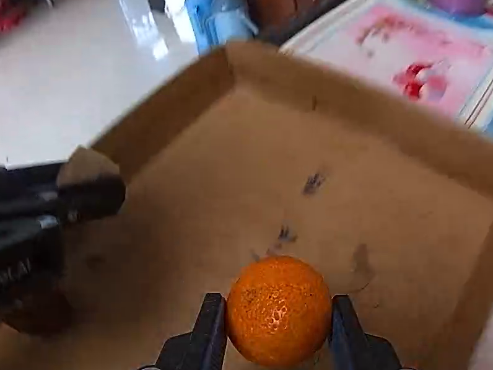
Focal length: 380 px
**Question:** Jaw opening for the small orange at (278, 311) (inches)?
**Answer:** ~1.3 in

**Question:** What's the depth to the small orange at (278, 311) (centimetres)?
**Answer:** ~10.8 cm

